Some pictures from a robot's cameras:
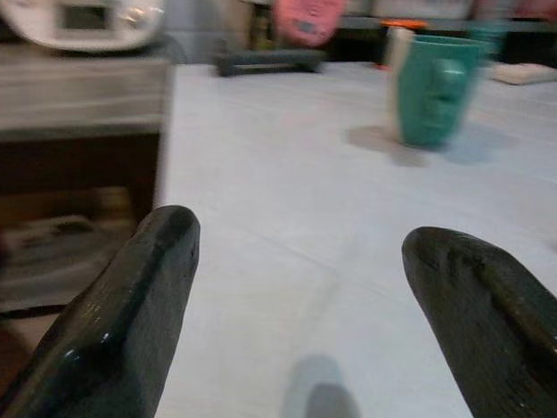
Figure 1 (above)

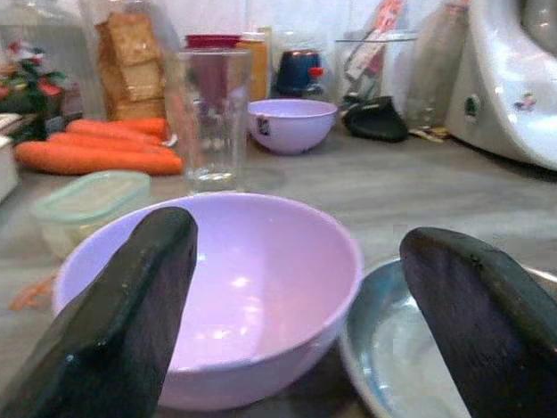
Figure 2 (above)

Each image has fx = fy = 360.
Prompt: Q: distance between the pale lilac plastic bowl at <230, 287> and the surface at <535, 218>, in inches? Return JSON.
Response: {"result_in": 12.2}

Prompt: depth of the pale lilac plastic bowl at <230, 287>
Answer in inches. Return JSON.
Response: {"result_in": 8.9}

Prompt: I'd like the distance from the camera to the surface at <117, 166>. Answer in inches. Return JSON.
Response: {"result_in": 17.3}

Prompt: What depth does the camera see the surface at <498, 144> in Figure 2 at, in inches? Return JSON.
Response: {"result_in": 18.7}

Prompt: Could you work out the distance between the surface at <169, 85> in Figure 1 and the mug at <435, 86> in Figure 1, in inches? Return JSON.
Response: {"result_in": 16.0}

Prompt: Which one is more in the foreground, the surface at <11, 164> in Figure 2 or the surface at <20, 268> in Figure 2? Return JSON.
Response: {"result": "surface at <20, 268> in Figure 2"}

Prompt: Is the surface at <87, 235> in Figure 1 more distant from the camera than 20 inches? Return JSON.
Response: {"result": true}

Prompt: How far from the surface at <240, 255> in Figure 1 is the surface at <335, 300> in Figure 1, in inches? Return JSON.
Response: {"result_in": 2.4}

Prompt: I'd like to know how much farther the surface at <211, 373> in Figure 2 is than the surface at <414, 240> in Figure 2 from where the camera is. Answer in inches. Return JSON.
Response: {"result_in": 0.8}

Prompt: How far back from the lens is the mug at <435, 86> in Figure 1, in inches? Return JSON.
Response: {"result_in": 11.8}

